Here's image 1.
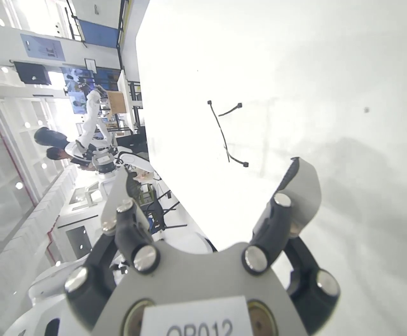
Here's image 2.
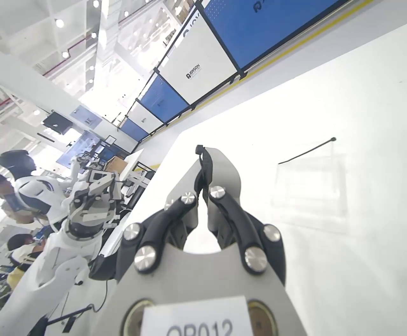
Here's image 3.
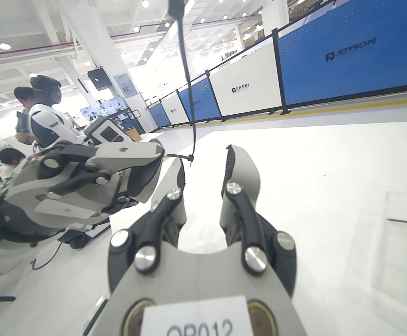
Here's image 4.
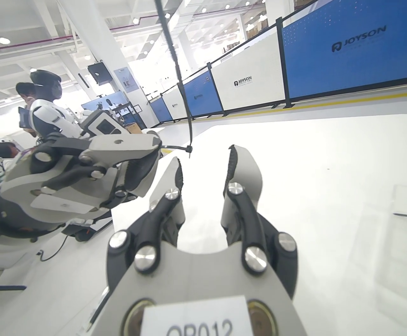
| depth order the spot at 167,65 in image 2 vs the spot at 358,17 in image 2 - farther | spot at 167,65 in image 2 |
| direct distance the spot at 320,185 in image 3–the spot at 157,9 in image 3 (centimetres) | 718.5 |
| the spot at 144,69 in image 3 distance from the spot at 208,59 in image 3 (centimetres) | 260.3 |
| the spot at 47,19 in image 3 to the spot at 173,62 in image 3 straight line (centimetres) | 359.1 |
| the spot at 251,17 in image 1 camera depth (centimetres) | 15.6 |
